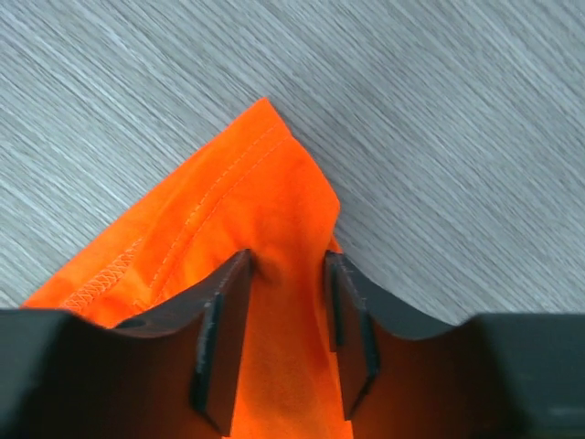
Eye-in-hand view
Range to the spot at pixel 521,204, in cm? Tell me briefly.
The camera is separated from the spot at pixel 521,204 by 15.5 cm.
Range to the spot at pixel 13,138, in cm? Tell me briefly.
The camera is separated from the spot at pixel 13,138 by 14.1 cm.
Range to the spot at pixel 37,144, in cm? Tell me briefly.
The camera is separated from the spot at pixel 37,144 by 14.2 cm.
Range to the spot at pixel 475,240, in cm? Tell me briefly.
The camera is separated from the spot at pixel 475,240 by 15.6 cm.
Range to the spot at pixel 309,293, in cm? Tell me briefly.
The camera is separated from the spot at pixel 309,293 by 15.3 cm.
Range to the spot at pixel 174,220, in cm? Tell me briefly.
The camera is separated from the spot at pixel 174,220 by 14.5 cm.
